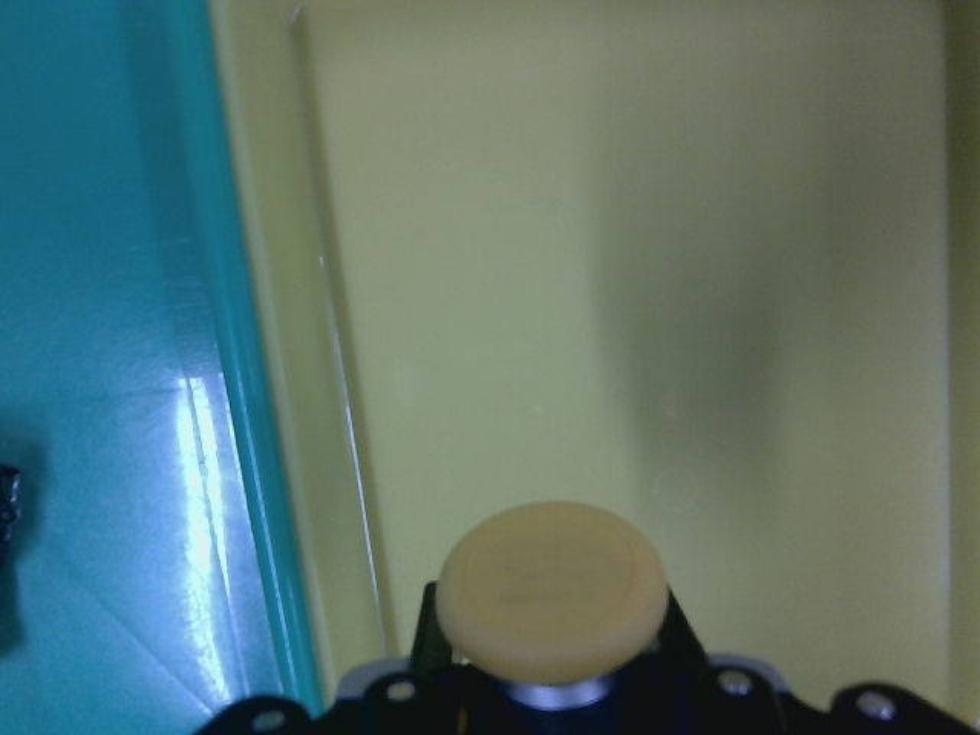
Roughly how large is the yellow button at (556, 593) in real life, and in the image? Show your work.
Real size: about 4.0 cm
Edge pixels: (437, 593), (666, 593)
Apparent size = 666 - 437 = 229 px
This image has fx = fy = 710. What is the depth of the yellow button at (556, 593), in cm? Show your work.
Distance from the camera = focal length * real size / apparent size = 710 * 4.0 / 229 = 12.4 cm
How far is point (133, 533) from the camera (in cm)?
24.3
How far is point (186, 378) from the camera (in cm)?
23.6
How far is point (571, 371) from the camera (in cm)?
24.0
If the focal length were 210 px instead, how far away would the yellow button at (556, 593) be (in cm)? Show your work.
Distance from the camera = focal length * real size / apparent size = 210 * 4.0 / 229 = 3.7 cm
